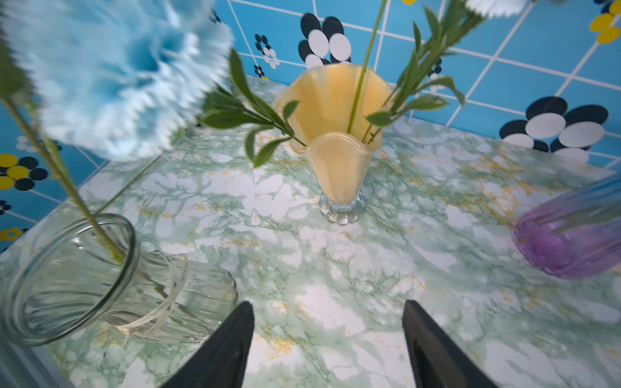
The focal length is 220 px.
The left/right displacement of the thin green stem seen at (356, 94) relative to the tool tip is 0.04 m to the right.
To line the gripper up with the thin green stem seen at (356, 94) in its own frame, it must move 0.07 m up.
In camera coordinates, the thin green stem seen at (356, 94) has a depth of 0.26 m.
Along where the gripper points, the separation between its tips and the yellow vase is 0.16 m.
